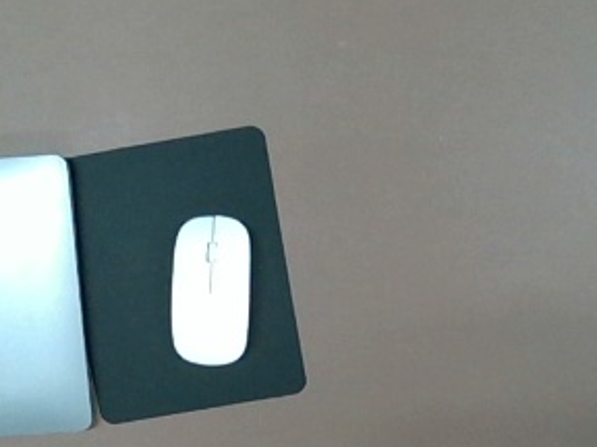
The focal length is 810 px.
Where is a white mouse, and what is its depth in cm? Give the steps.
Location: (210, 259)
Edge pixels: (207, 365), (213, 216)
Apparent size = sqrt((213 - 207)^2 + (365 - 216)^2) = 149 px
Real size ≈ 11.3 cm
Depth = focal length * real size / apparent size = 810 * 11.3 / 149 = 61.4 cm
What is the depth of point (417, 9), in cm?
59.7
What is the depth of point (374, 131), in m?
0.607
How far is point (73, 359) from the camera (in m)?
0.615
